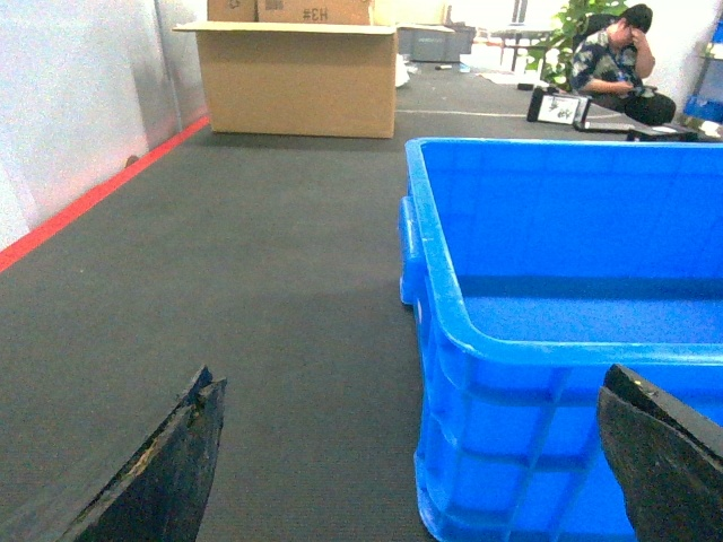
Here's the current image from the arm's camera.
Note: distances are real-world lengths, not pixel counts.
The straight-line distance between the spot at (210, 418) and the spot at (251, 262) is 20 inches.
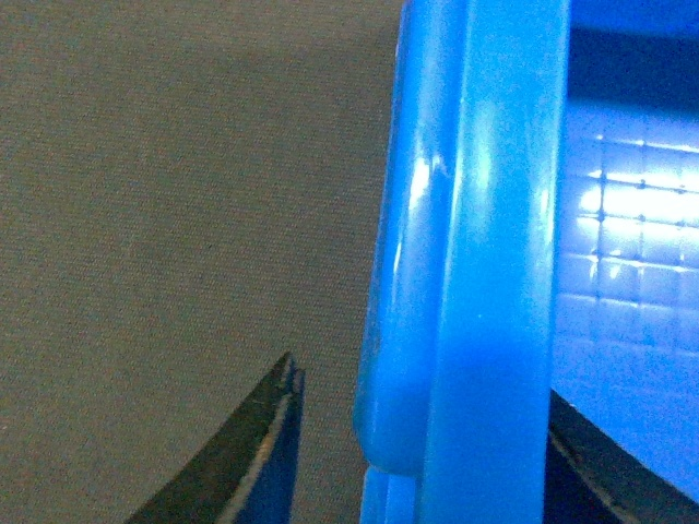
The straight-line distance between the spot at (429, 56) and the spot at (429, 392) is 2 inches.
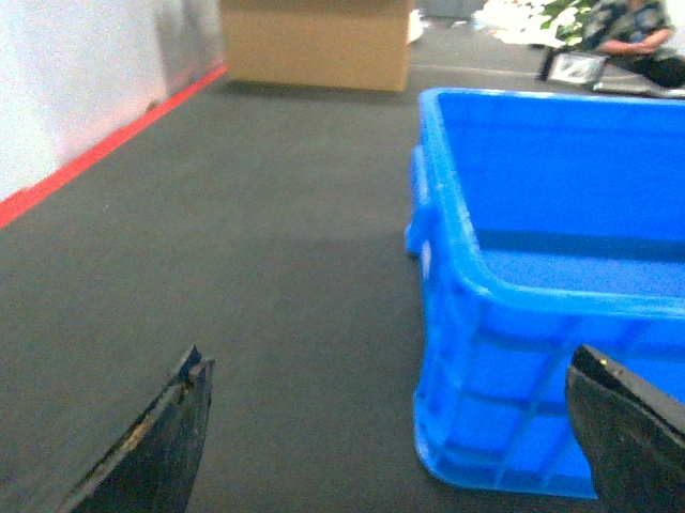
The straight-line distance between the spot at (481, 436) and the spot at (420, 381) is 4 inches.
